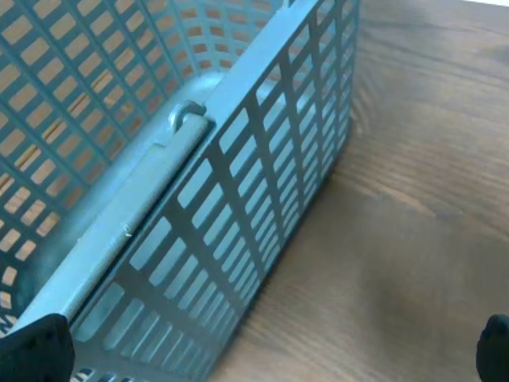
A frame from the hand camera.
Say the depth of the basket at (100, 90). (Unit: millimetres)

455

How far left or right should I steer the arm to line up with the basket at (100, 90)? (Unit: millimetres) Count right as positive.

-183

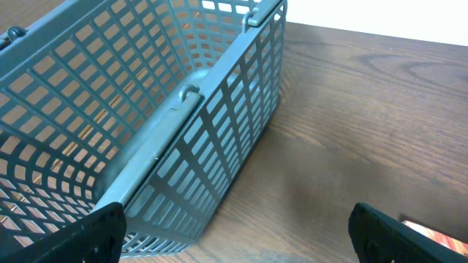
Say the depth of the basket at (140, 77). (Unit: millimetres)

453

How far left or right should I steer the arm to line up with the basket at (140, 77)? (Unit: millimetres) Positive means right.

-183

